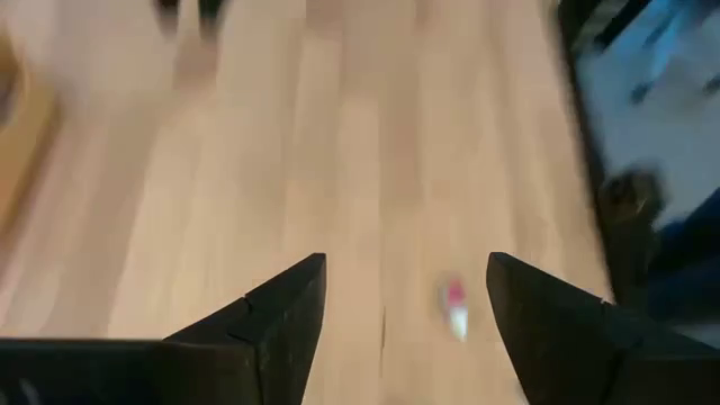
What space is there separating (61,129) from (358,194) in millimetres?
316

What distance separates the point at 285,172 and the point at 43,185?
0.761 ft

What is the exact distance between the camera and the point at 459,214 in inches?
15.60

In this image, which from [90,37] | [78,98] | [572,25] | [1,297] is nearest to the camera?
[1,297]

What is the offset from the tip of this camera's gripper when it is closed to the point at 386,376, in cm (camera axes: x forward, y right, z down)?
(21.4, 1.1, 13.3)

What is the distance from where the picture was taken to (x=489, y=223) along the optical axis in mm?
397

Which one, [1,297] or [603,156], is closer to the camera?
[1,297]

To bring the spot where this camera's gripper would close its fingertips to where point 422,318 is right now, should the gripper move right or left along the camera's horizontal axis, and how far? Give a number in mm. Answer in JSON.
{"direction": "right", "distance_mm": 47}

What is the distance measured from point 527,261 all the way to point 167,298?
1.170 ft

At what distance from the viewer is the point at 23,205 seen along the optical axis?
341mm

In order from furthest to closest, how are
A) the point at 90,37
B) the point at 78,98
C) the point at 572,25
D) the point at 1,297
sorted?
the point at 572,25, the point at 90,37, the point at 78,98, the point at 1,297

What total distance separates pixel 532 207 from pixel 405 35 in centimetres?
27.9

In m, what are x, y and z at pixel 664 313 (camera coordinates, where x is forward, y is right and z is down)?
(0.370, 0.310, 0.111)

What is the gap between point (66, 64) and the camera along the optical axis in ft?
1.33

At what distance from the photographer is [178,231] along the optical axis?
350 mm

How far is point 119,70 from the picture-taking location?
0.41m

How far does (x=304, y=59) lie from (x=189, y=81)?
0.14m

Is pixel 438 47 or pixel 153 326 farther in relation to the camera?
pixel 438 47

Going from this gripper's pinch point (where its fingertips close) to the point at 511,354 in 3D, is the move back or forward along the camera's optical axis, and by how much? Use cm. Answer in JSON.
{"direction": "back", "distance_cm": 1.8}

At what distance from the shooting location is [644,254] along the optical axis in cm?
39.4

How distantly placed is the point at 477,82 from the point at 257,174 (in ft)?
1.00

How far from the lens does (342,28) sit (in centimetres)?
48.0

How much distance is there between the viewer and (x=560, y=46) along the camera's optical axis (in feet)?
1.72

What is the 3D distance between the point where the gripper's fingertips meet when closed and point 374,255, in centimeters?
25.8

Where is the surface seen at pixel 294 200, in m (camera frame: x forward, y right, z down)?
(0.378, -0.071, -0.005)

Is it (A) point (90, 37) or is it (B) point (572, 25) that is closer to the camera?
(A) point (90, 37)

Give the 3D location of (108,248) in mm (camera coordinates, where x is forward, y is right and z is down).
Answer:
(336, -237, 39)
